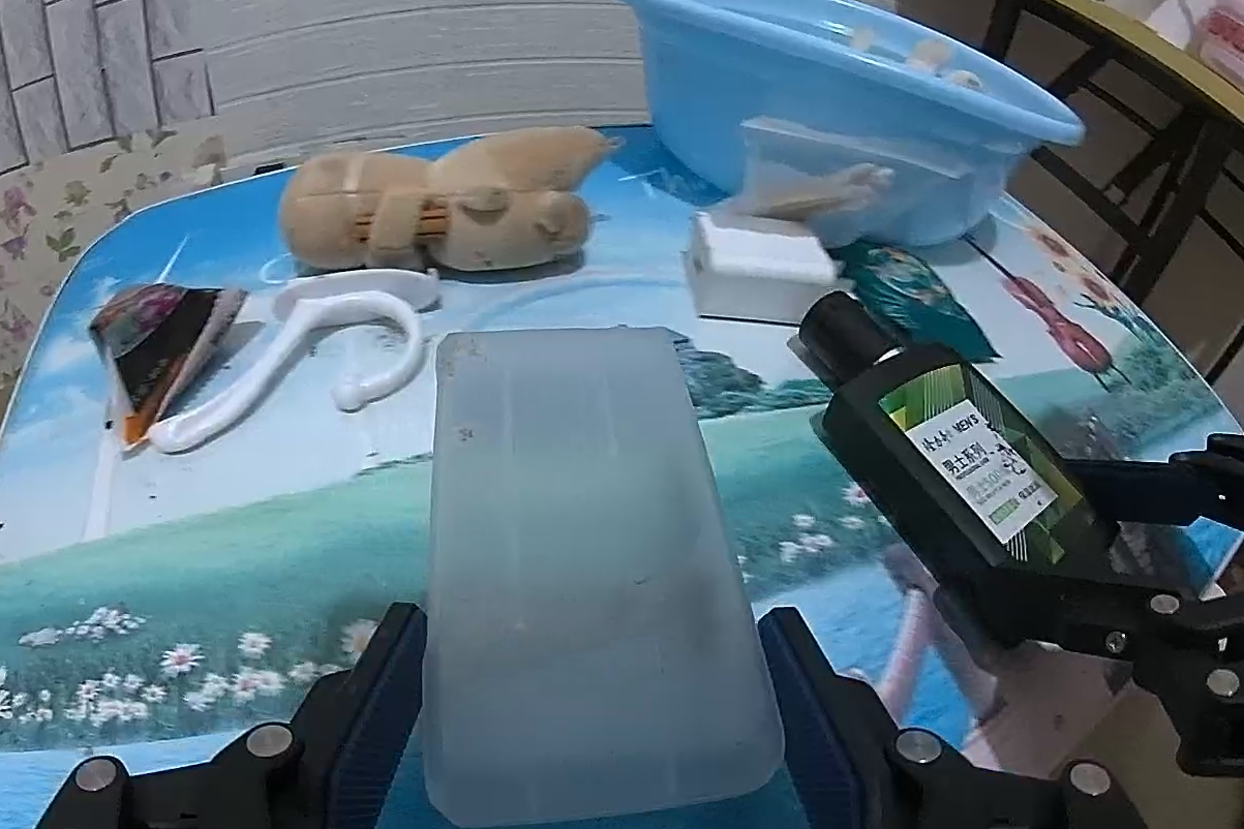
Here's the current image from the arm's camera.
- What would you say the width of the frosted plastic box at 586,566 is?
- 5.8 cm or so.
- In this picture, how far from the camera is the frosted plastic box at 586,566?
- Roughly 11.3 cm.
